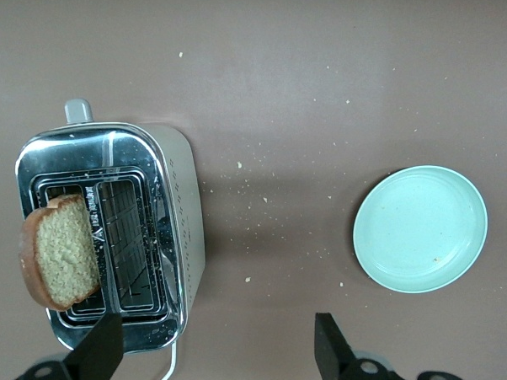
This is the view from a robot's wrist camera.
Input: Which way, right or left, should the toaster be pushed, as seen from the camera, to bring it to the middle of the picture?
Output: right
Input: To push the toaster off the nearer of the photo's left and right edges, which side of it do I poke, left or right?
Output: right
